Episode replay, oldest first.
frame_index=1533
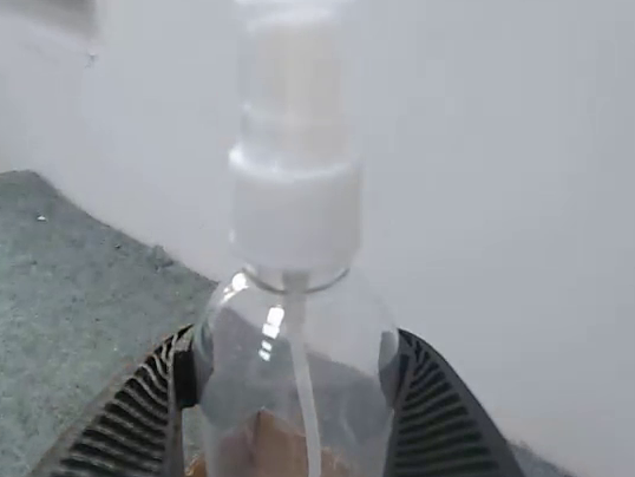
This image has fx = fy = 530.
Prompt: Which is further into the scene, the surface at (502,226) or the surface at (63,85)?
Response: The surface at (63,85) sits farther back.

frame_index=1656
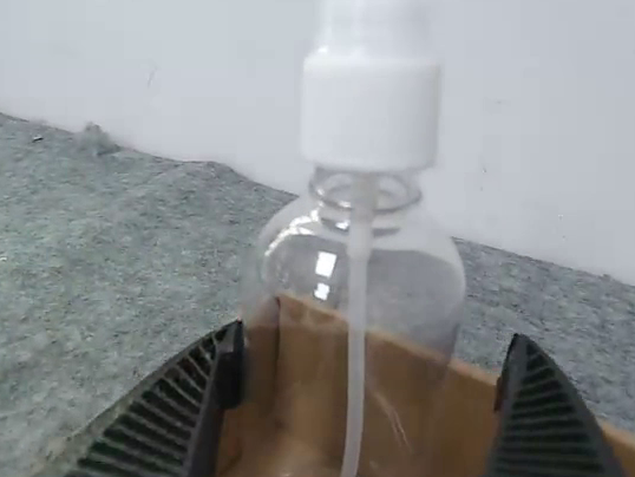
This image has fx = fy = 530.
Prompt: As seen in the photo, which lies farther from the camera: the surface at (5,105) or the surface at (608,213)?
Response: The surface at (5,105) is more distant.

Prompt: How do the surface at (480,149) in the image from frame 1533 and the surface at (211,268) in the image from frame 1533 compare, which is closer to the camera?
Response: Going with the surface at (480,149) in the image from frame 1533.

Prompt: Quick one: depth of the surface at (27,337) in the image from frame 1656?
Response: 20.3 centimeters or so.

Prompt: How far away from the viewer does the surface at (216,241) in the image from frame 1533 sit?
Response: 54.9 centimeters from the camera.

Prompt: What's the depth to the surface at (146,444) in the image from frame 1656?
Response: That's 8.5 centimeters.

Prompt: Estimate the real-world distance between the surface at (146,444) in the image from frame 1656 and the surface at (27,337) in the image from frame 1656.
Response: Straight line: 14.5 centimeters.

